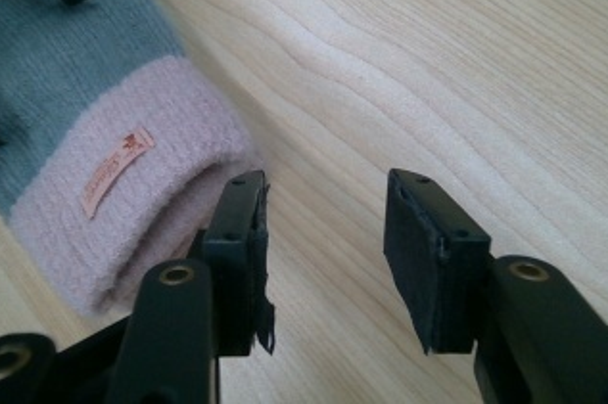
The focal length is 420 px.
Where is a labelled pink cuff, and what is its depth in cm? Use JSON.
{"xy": [94, 255], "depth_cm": 12.7}
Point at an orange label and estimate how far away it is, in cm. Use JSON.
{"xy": [137, 142], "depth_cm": 13.1}
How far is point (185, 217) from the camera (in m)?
0.13
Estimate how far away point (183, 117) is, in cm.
13.3
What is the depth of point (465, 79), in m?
0.16
